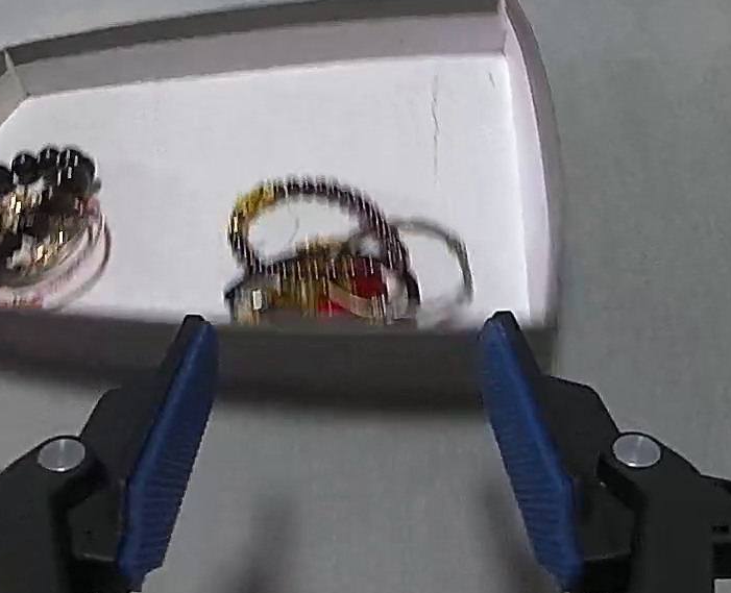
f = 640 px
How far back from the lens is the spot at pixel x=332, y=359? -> 6in.
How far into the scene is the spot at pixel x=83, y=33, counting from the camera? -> 12in.
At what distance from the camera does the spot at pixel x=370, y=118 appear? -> 11in.
